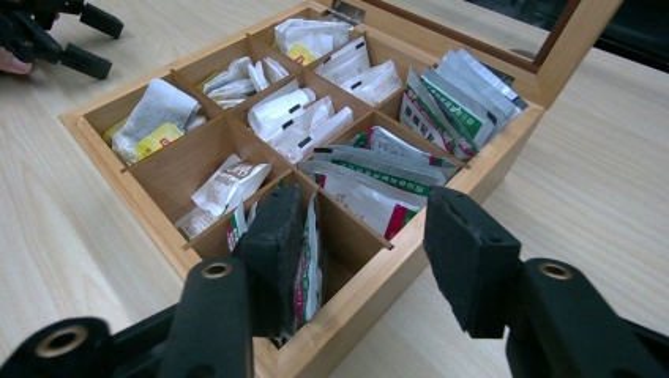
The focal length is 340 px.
Please tell me the depth of point [324, 27] as seen from the camera. A rough figure will do. -> 11 inches.
What is the Euclidean distance between point [278, 95] and point [199, 35]? A rough figure will do. -> 10 inches.
Find the real distance, not the image one, between point [467, 59] and point [324, 27]. A rough figure will do. -> 5 inches.
What's the as-the-crow-flies distance from point [630, 167] to point [537, 210]? A rough figure will do. -> 4 inches.
Estimate the distance from the camera to point [630, 167]. A rough figure will do. -> 11 inches.
Need the camera-distance difference: point [199, 35] minus point [467, 59]. A rough figure will do. -> 8 inches.
Can you tell if point [278, 95] is more than 6 inches away from the camera? Answer yes or no. -> Yes.
